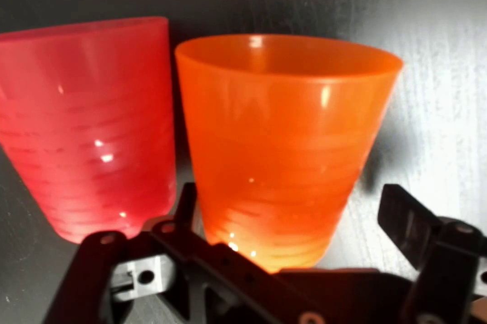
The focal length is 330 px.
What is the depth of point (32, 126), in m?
0.11
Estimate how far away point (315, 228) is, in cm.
12.5
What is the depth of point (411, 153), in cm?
16.4
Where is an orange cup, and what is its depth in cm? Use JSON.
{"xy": [287, 94], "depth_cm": 9.0}
